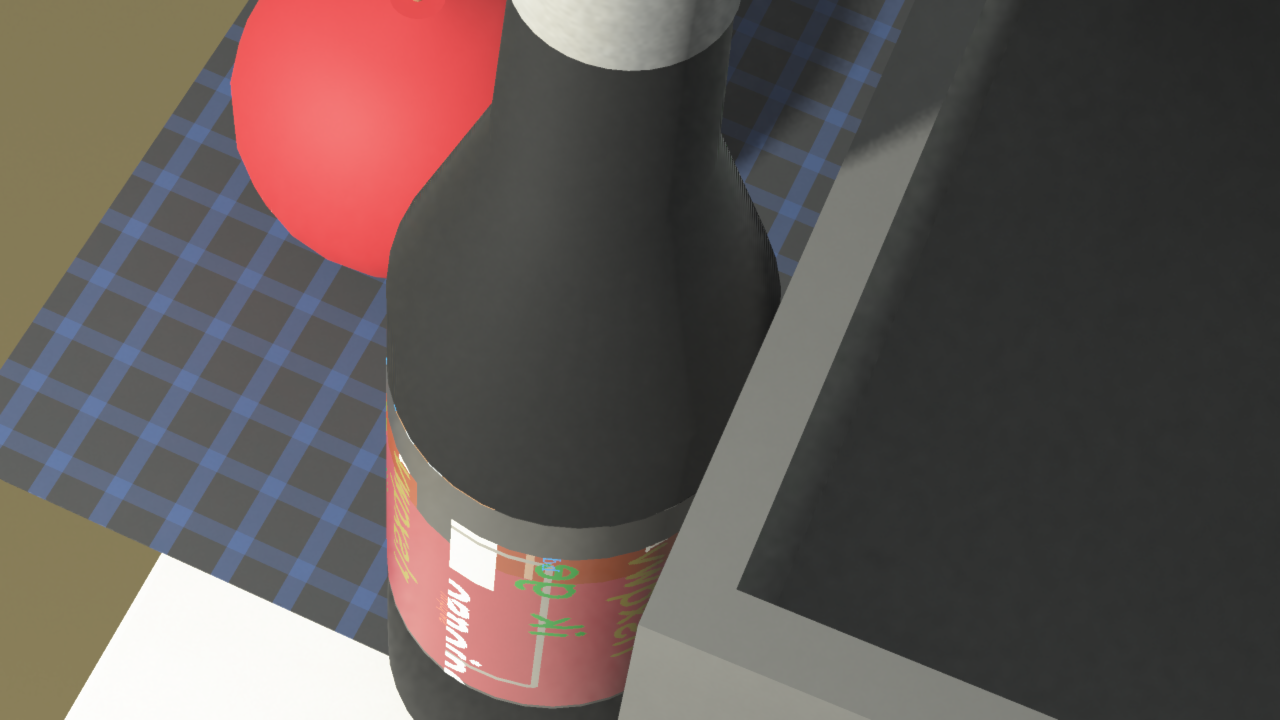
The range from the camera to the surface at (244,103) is 50.4 centimeters.
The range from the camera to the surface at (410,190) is 49.2 centimeters.
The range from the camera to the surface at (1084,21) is 58.9 centimeters.
